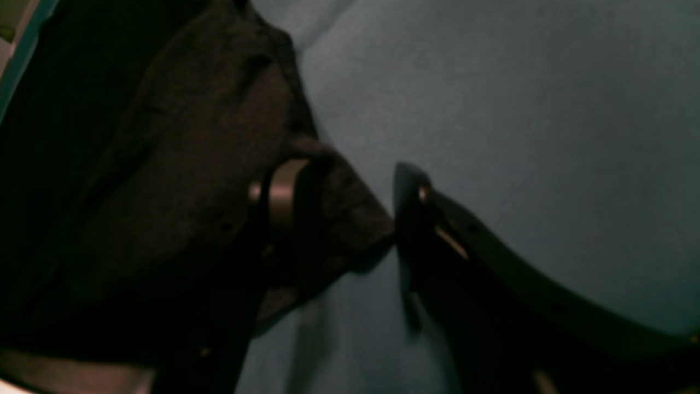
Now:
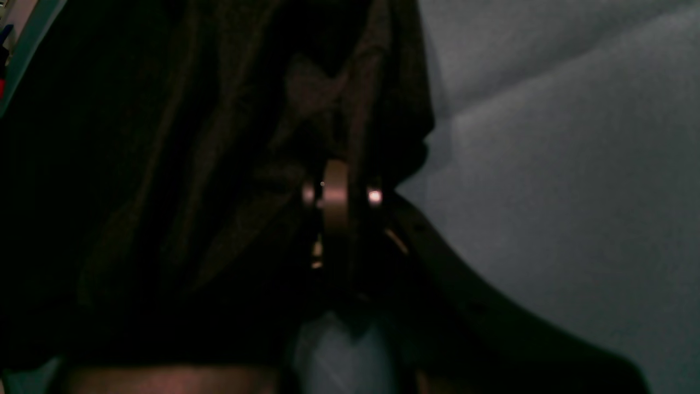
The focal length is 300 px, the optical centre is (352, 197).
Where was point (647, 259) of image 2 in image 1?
[379, 131]
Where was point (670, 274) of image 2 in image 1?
[391, 136]
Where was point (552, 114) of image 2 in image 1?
[328, 59]
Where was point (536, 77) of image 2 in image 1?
[319, 39]
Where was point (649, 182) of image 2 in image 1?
[376, 85]
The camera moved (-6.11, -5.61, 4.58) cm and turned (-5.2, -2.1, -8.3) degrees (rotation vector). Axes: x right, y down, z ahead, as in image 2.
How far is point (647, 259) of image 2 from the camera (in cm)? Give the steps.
In image 1: (379, 131)
Lens distortion: small
With the camera's turn undone = (379, 131) rotated by (5.2, 2.1, 8.3) degrees = (402, 107)
Parallax in x = 402 - 647 = -245 px
Pixels from centre = 402 - 352 = 50 px
Depth = (focal length * move right - pixels from centre * move ahead) / parallax = (300 * (-6.11) - 50 * 4.58) / (-245) = (-1833 - 229) / (-245) = -2062 / (-245) = 8.4 cm
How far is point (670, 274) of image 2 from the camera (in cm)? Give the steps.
In image 1: (391, 136)
Lens distortion: too large to triangulate
Depth ≈ 8.1 cm
